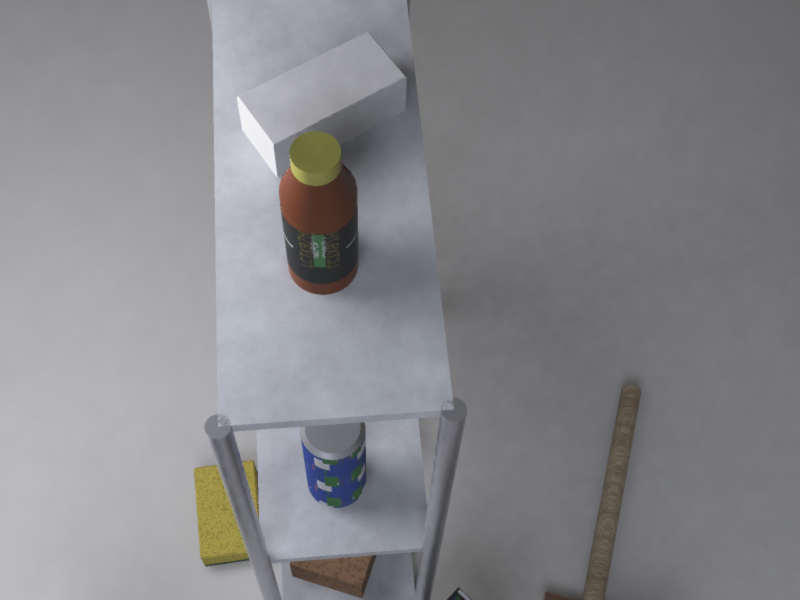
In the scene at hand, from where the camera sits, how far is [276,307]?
2.539 ft

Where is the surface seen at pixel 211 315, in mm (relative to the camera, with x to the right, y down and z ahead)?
(-244, 20, 1497)

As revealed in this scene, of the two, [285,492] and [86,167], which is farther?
[86,167]

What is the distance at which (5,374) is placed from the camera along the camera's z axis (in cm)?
145.2

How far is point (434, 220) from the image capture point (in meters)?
1.572

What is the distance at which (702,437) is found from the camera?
1434 mm

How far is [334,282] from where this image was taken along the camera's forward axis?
76.7cm

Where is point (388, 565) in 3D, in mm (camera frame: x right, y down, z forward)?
(-13, 307, 1340)

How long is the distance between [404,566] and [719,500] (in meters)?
0.390

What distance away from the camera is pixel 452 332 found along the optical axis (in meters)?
1.493

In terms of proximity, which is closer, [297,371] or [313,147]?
[313,147]

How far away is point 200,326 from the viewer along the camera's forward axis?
1.489 m

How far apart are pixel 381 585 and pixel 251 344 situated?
646 millimetres

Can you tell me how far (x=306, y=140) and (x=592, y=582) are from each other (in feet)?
2.674

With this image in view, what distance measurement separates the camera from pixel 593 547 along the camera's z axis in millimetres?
1347

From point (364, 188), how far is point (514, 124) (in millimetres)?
868

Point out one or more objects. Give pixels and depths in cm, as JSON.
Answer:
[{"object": "box", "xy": [323, 99], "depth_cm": 80.6}, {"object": "bottle", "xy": [319, 215], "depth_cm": 69.4}]
